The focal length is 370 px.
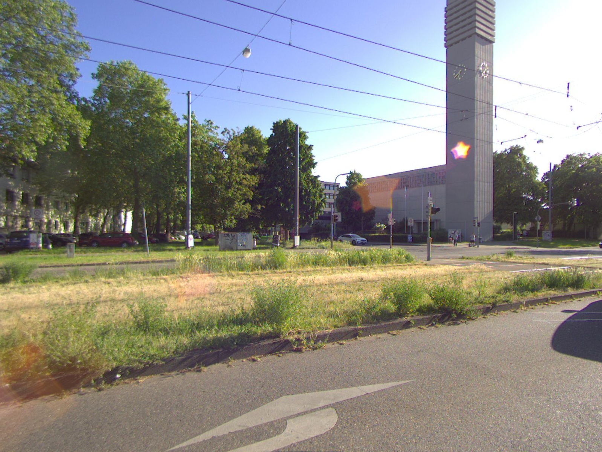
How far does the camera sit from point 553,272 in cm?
894

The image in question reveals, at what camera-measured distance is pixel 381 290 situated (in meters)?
6.83

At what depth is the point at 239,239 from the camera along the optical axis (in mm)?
25889

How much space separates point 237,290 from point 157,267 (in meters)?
4.54

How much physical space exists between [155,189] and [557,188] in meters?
78.3

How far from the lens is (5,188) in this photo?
4621 centimetres

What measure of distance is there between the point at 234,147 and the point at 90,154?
13001 millimetres

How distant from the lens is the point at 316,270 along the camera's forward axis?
482 inches

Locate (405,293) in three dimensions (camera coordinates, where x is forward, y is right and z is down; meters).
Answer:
(5.90, 1.66, 1.04)

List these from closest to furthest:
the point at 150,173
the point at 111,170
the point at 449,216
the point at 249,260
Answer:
the point at 249,260, the point at 150,173, the point at 111,170, the point at 449,216

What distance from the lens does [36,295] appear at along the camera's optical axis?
23.8ft

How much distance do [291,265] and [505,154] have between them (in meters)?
67.2

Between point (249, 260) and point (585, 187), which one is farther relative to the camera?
point (585, 187)

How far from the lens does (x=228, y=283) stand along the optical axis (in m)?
9.25

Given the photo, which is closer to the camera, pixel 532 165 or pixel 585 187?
pixel 585 187

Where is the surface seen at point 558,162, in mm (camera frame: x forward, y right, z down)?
(79008, 55206, -13137)

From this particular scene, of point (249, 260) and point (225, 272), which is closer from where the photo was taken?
point (225, 272)

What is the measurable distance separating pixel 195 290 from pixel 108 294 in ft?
5.57

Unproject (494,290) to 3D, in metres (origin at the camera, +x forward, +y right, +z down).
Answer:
(7.61, 3.99, 1.29)

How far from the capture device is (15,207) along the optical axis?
48.4 metres

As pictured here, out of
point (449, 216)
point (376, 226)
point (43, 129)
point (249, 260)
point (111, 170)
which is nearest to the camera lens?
point (249, 260)

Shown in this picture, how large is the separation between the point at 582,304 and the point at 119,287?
31.6 ft

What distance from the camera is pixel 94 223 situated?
78.9 meters
